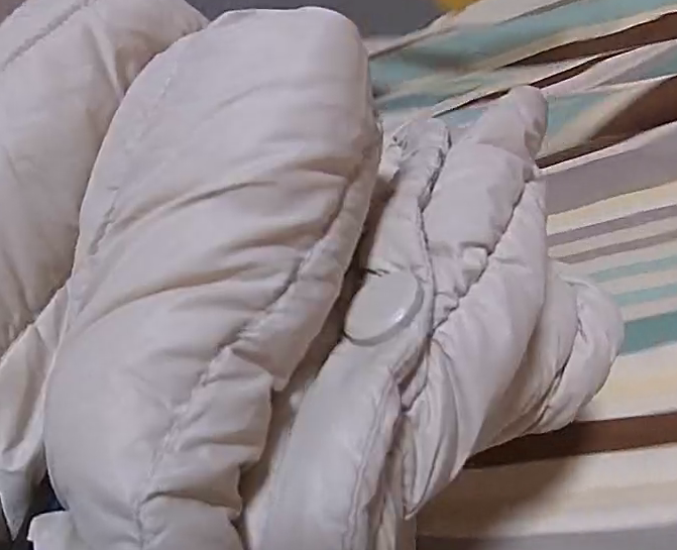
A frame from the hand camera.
Operator: The spot at pixel column 64, row 110 farther than the round snap button at column 382, row 312 by? No need to be exact.
Robot: 2 cm.
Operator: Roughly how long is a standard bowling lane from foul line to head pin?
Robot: About 18 metres (60 feet).
Operator: How far apart are the spot at pixel column 98, row 322 and the spot at pixel column 294, row 373 in real space, point to point? No need to be exact.
Robot: 3 cm.
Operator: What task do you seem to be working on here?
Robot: Possibly handling or folding a padded garment, though no action is clearly shown.
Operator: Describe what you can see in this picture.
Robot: A puffy, off-white quilted garment with a round button lies bunched up on fabric striped in teal, brown, cream and grey.
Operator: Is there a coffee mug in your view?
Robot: No, there isn't one.
